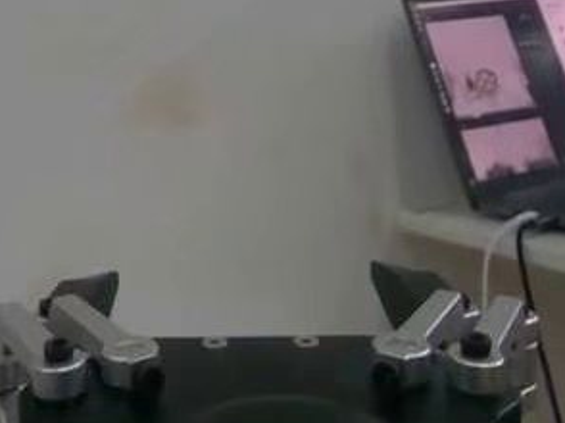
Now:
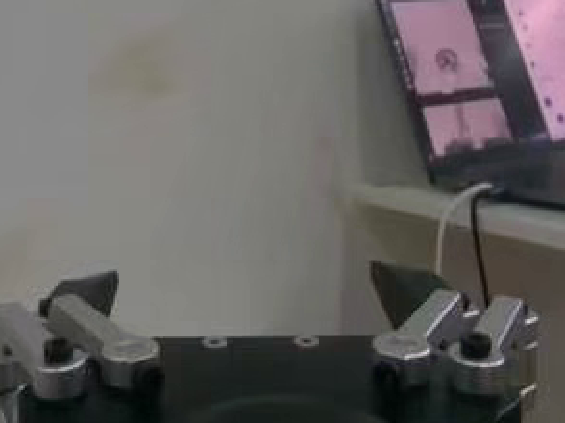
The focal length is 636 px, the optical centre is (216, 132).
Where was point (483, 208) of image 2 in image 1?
[530, 239]
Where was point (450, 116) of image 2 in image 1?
[491, 138]
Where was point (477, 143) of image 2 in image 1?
[520, 165]
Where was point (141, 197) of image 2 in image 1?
[176, 230]
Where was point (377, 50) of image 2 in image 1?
[413, 73]
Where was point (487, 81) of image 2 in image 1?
[528, 100]
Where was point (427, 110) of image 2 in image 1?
[467, 133]
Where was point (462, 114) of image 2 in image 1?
[503, 135]
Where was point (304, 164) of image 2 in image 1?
[341, 191]
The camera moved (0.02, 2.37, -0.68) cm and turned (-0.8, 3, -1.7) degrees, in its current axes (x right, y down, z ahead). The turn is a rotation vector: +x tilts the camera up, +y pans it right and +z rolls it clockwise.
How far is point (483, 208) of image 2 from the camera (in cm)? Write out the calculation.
Same point in image 1: (530, 239)
Lens distortion: small
With the camera's turn undone = (530, 239) rotated by (0.8, -3, 1.7) degrees = (486, 236)
Disparity in y = 236 - 208 = 28 px
Pixels from centre = 236 - 132 = 104 px
Depth = (focal length · move down - pixels from centre · move ahead) / disparity = (636 · 2.37 - 104 · (-0.68)) / 28 = (1507.32 - (-70.72)) / 28 = 1578.04 / 28 = 56.4 cm
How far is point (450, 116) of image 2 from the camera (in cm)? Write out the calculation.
Same point in image 1: (491, 138)
Lens distortion: small
With the camera's turn undone = (491, 138) rotated by (0.8, -3, 1.7) degrees = (452, 137)
Disparity in y = 137 - 116 = 21 px
Pixels from centre = 137 - 132 = 5 px
Depth = (focal length · move down - pixels from centre · move ahead) / disparity = (636 · 2.37 - 5 · (-0.68)) / 21 = (1507.32 - (-3.4)) / 21 = 1510.72 / 21 = 71.9 cm
